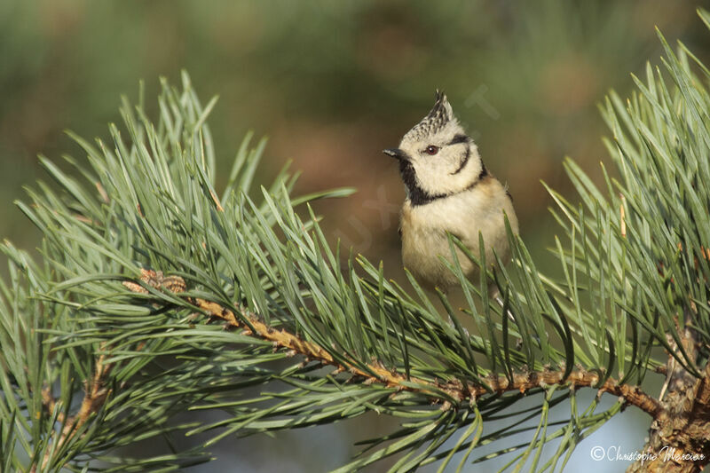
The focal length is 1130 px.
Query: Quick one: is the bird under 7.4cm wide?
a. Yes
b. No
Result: a
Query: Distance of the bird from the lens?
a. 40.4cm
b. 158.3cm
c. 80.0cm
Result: a
